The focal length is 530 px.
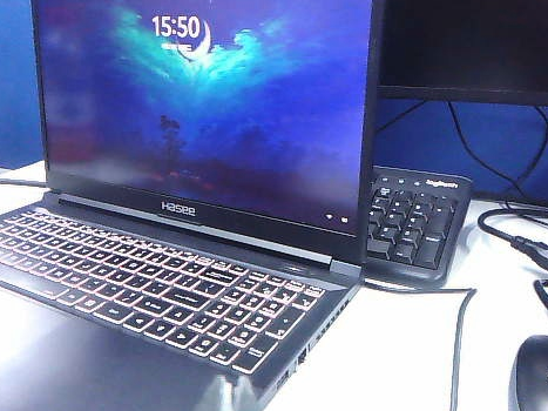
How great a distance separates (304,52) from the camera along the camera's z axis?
39.4 centimetres

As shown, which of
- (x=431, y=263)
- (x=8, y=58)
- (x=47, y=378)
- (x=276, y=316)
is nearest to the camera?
(x=47, y=378)

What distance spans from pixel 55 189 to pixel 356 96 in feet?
1.164

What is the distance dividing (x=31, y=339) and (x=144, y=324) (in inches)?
2.73

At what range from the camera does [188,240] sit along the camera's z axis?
480 mm

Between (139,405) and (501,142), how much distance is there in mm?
525

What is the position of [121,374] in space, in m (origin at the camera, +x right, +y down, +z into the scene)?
(-0.087, 0.096, 0.313)

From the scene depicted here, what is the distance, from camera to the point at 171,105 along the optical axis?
469 mm

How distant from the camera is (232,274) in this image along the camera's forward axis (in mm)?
421

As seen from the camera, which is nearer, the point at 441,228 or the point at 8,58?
the point at 441,228

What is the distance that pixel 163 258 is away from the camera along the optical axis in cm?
44.5

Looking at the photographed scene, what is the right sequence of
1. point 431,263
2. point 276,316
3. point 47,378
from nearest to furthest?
point 47,378 < point 276,316 < point 431,263

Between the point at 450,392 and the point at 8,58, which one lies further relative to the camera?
the point at 8,58

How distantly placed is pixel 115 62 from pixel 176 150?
0.333 feet

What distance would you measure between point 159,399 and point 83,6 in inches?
14.50

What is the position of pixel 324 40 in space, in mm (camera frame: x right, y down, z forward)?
(37, -120, 384)

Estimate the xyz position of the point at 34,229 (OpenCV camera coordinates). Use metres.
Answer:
(-0.224, 0.022, 0.506)

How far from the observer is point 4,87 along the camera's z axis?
0.919m

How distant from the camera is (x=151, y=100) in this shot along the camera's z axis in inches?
18.86

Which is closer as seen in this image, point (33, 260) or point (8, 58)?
point (33, 260)

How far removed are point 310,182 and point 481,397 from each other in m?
0.189

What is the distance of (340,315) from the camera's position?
0.399 m

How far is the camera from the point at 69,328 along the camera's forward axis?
0.356 metres
